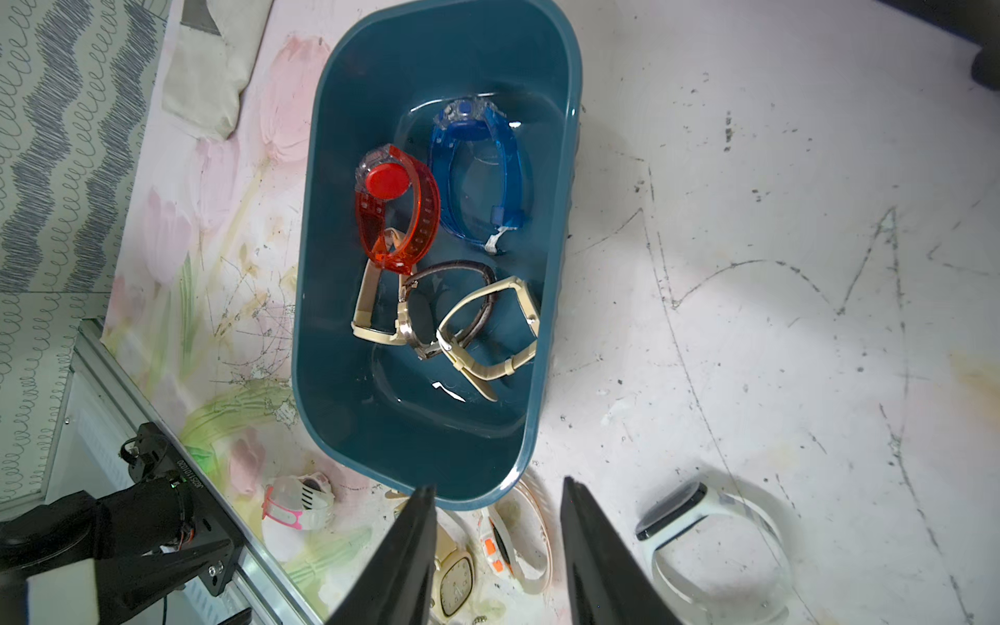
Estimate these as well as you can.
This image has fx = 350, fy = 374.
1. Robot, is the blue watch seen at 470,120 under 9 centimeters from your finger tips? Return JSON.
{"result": false}
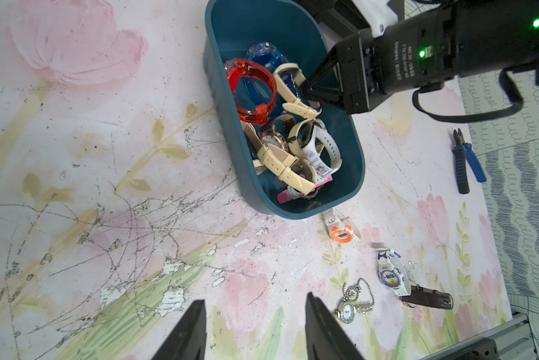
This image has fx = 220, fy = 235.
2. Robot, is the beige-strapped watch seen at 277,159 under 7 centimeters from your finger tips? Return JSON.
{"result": false}
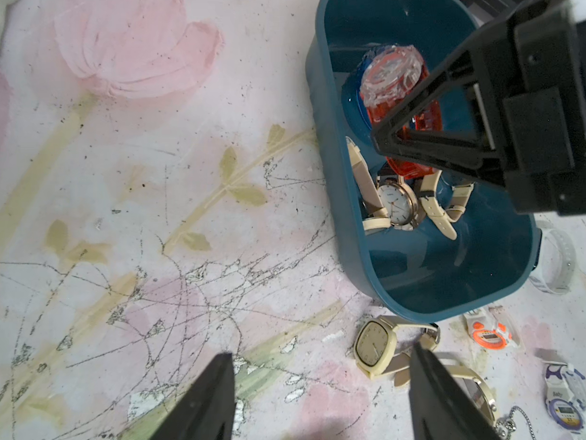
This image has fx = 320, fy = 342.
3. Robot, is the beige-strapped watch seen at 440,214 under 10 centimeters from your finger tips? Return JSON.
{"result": false}
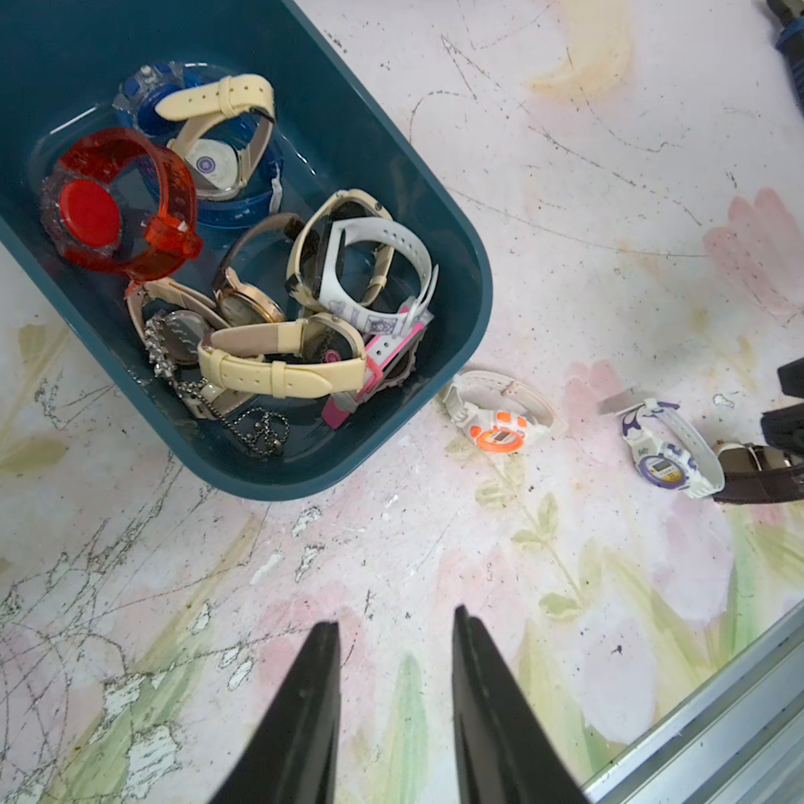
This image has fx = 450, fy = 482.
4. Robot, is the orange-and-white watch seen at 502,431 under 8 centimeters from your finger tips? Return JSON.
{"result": false}
